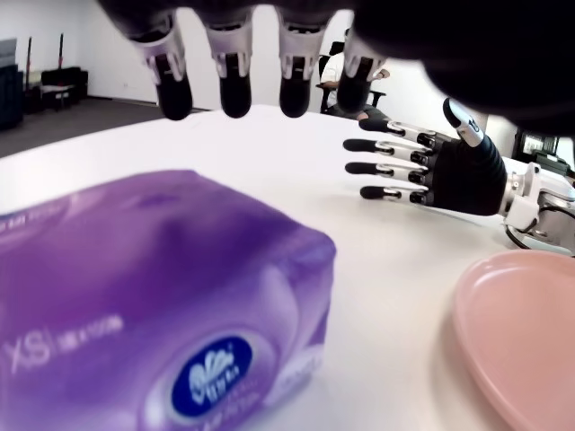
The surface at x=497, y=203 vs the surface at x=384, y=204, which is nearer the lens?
surface at x=497, y=203
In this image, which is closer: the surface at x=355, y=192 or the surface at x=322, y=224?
surface at x=322, y=224
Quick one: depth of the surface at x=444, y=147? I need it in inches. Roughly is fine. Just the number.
11
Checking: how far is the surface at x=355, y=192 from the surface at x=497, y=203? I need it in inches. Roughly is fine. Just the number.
6
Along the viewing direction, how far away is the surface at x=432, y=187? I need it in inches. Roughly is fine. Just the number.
12
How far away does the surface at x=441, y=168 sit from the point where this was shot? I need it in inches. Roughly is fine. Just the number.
12
